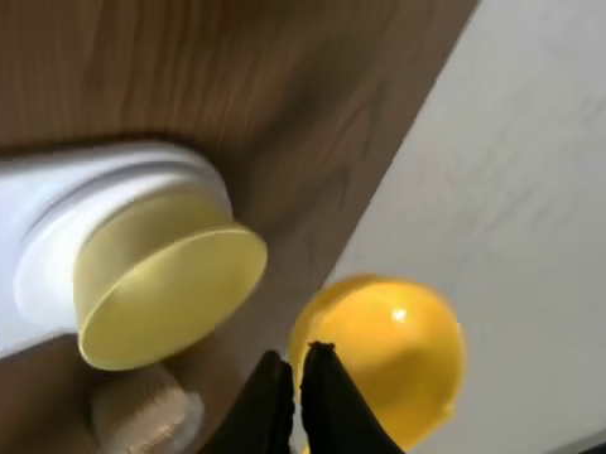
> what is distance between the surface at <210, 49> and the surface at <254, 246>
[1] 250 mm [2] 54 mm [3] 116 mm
3
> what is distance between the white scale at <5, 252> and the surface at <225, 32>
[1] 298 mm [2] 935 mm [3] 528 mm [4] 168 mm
4
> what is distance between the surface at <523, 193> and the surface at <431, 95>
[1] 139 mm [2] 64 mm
1
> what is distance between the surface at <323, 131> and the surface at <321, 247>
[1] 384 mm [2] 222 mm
2
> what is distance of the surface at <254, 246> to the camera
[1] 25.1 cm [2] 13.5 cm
1
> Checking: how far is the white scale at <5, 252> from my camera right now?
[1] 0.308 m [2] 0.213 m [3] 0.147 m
2
